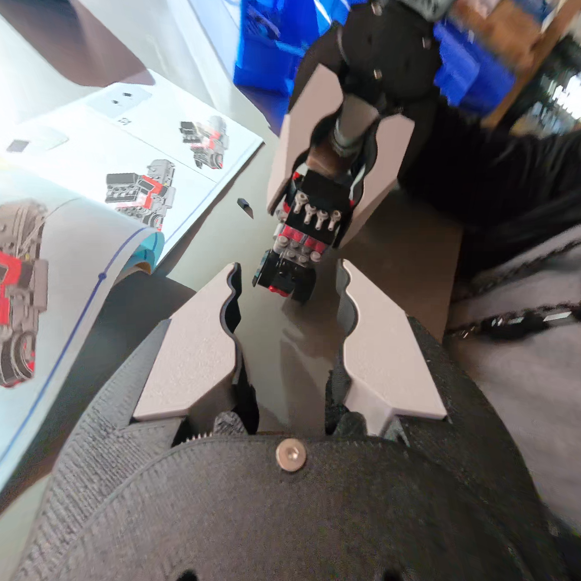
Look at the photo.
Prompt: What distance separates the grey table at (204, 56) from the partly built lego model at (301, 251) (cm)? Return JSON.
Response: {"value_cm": 31.1}

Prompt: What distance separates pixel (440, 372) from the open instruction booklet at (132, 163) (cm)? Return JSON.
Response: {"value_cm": 23.4}

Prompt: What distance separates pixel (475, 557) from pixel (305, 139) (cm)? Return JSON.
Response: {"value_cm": 19.0}

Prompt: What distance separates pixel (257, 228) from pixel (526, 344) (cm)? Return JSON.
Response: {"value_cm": 23.6}

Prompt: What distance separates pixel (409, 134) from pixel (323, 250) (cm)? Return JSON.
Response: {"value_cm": 10.5}

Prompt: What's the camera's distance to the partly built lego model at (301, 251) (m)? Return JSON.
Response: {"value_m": 0.154}

